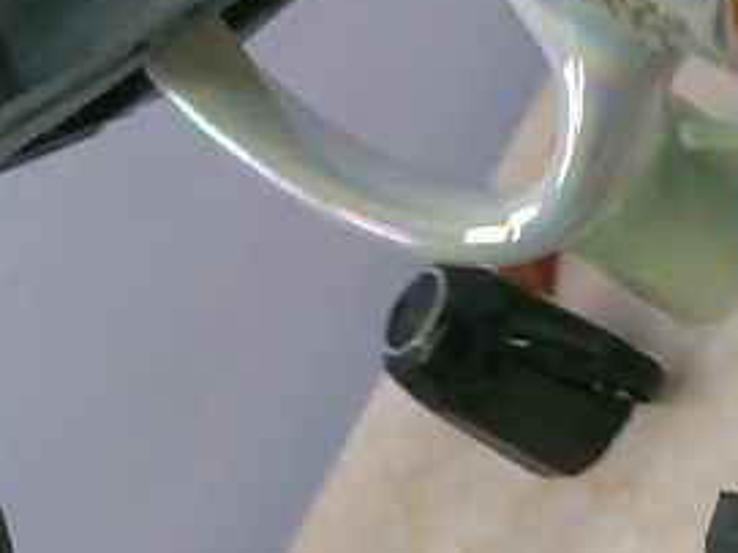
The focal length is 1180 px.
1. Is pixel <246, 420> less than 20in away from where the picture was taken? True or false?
false
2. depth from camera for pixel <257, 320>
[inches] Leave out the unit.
32.6
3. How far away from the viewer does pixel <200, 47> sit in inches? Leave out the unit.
6.6
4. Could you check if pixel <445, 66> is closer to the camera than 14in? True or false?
false
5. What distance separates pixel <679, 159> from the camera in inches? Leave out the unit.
20.1
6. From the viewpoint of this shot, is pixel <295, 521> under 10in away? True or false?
false
